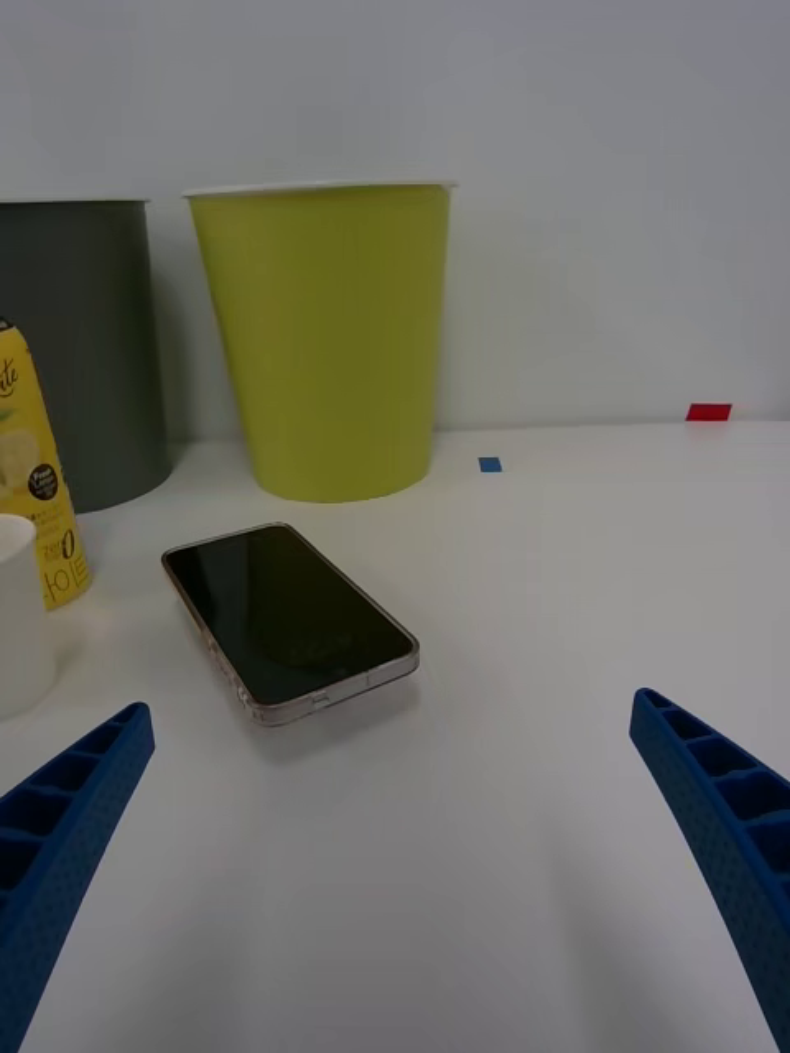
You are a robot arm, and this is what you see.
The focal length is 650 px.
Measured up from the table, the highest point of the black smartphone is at 4.0 cm.
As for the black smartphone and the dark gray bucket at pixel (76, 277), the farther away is the dark gray bucket.
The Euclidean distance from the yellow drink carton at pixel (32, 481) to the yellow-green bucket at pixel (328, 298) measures 22.3 cm.
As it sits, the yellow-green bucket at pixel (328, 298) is 22.3 cm tall.
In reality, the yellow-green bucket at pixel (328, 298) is 16.7 cm wide.
